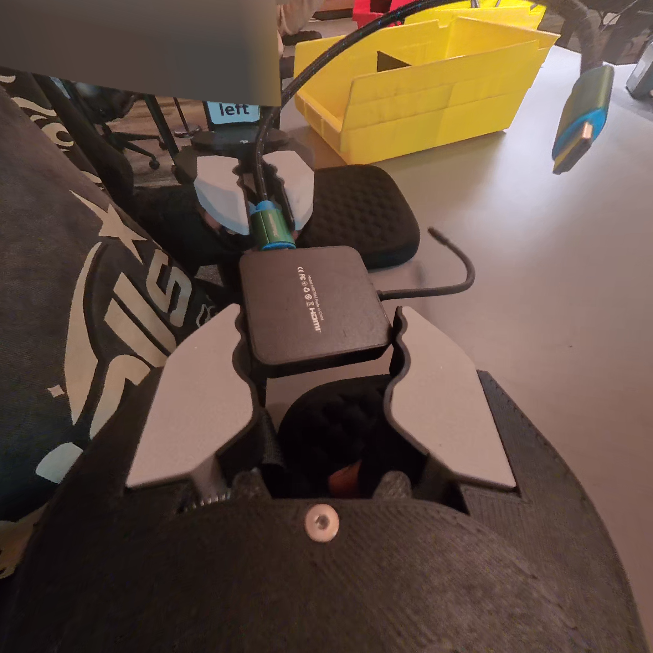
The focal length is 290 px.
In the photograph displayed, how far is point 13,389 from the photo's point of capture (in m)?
0.135

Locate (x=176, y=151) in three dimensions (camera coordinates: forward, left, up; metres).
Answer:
(0.745, 0.394, 0.461)

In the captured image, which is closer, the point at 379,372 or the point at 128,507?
the point at 128,507

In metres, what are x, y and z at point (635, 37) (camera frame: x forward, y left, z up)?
(1.794, -1.905, 1.781)

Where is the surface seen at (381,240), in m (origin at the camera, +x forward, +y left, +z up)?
(0.274, -0.053, 0.083)

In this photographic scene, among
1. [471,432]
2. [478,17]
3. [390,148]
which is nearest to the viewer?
[471,432]

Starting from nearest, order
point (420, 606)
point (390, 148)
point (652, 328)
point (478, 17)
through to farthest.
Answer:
point (420, 606)
point (652, 328)
point (390, 148)
point (478, 17)

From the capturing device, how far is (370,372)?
212 millimetres

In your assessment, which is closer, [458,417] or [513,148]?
[458,417]

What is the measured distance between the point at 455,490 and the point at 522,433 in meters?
0.025

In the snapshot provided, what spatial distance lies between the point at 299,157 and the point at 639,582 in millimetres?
297

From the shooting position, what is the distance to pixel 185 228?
31.5 centimetres

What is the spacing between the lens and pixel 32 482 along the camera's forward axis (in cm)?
14.2

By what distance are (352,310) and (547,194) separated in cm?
35.7

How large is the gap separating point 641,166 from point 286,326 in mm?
519

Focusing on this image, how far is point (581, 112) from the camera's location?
0.105 meters

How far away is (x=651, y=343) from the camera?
0.214 metres

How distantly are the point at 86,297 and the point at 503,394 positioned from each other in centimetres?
22.6

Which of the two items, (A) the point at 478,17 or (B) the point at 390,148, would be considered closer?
(B) the point at 390,148

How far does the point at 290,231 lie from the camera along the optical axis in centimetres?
15.5

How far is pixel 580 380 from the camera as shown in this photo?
20.0 cm

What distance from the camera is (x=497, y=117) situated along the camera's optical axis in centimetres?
42.0

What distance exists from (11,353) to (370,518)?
185mm
